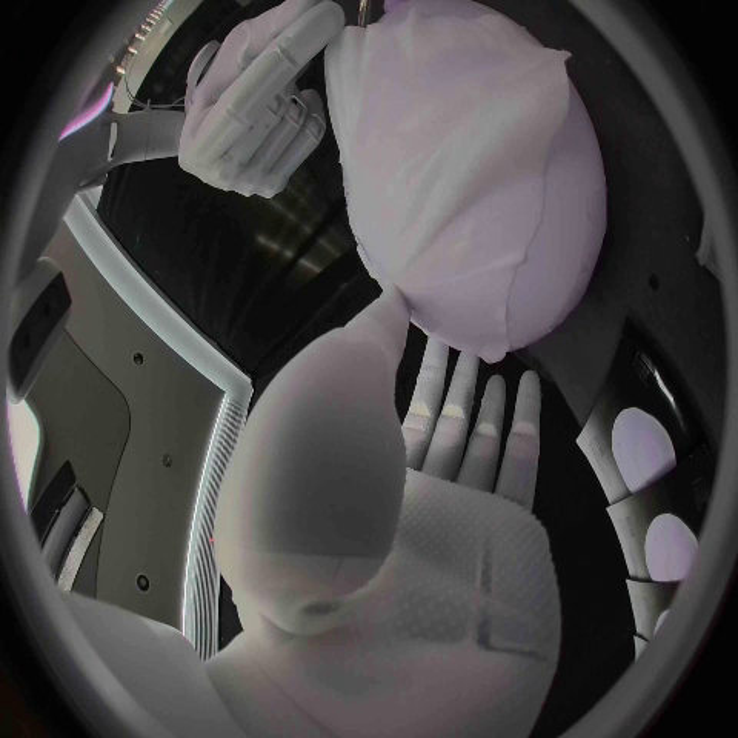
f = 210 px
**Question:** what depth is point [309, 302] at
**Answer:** 129.2 centimeters.

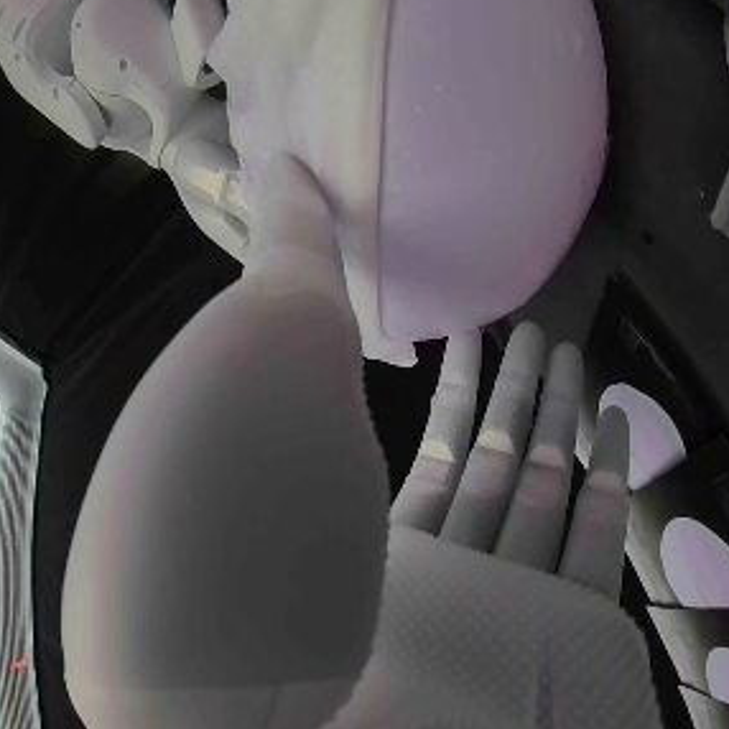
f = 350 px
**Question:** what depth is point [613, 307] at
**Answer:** 16.0 centimeters.

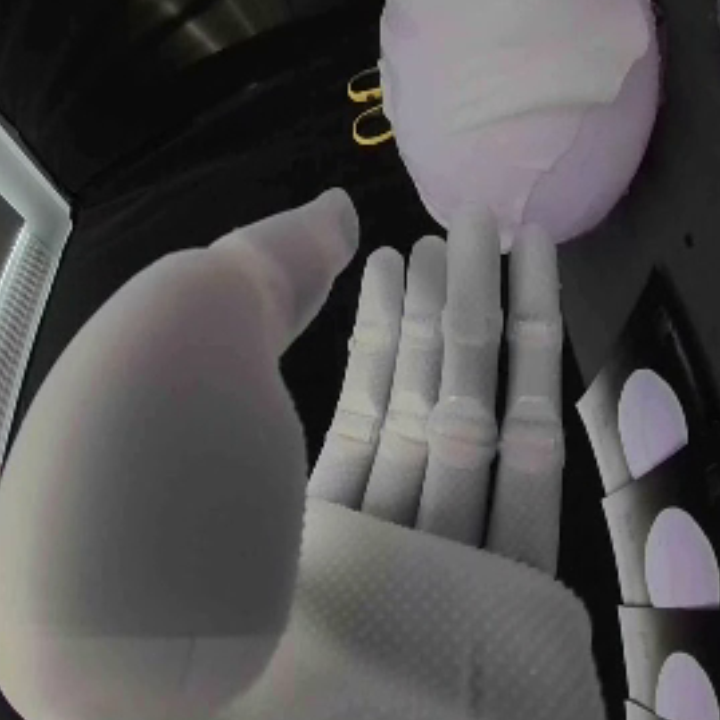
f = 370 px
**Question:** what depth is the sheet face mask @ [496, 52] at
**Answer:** 12.3 centimeters.

